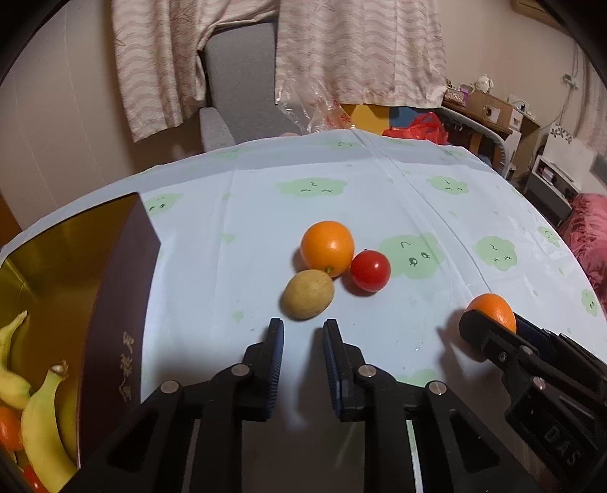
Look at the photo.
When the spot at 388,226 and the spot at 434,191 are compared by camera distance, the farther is the spot at 434,191.
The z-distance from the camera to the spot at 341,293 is 0.15 meters.
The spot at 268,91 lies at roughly 0.68 meters from the camera.
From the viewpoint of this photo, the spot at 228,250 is 0.17 meters away.
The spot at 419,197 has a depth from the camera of 0.22 meters.
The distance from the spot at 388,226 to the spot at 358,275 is 0.08 meters.
